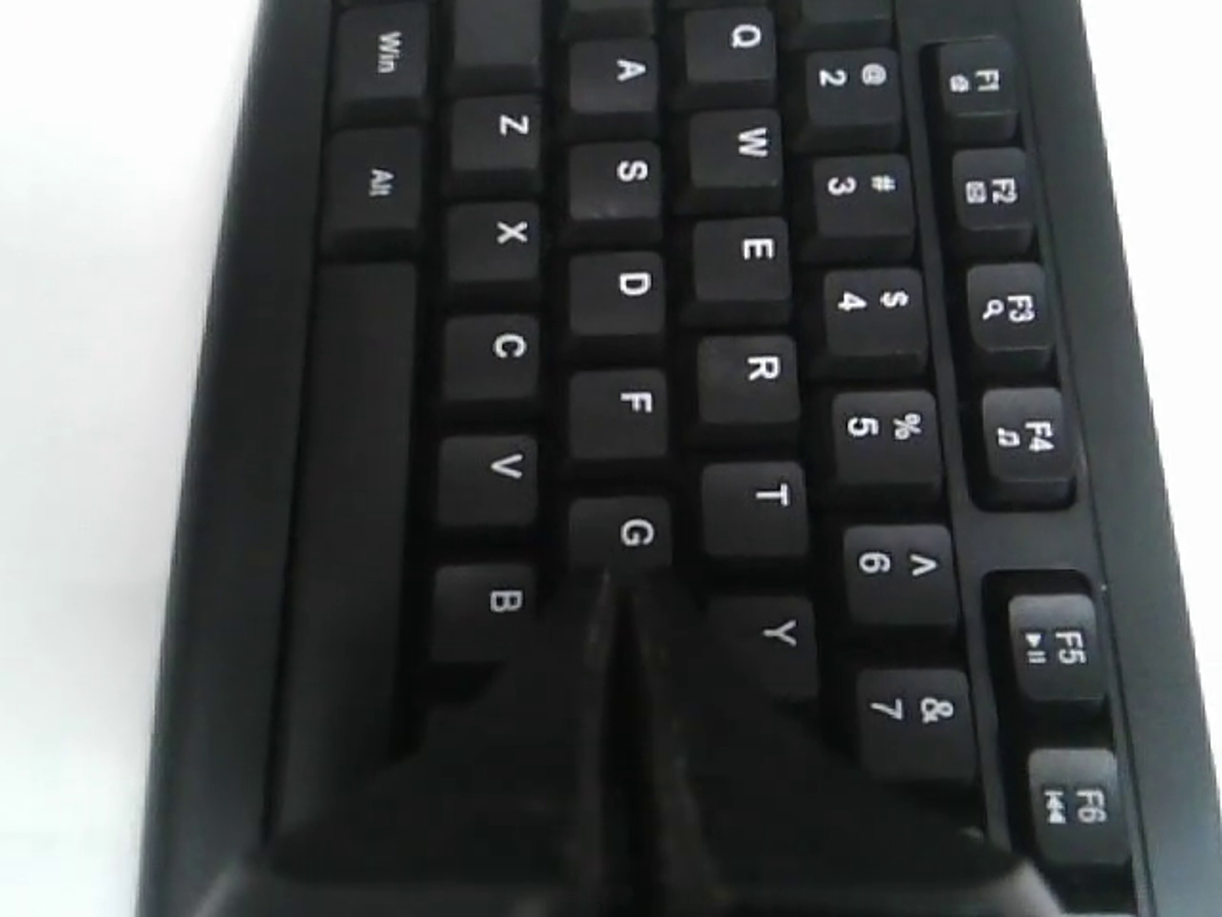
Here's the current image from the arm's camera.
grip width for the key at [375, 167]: 16 millimetres
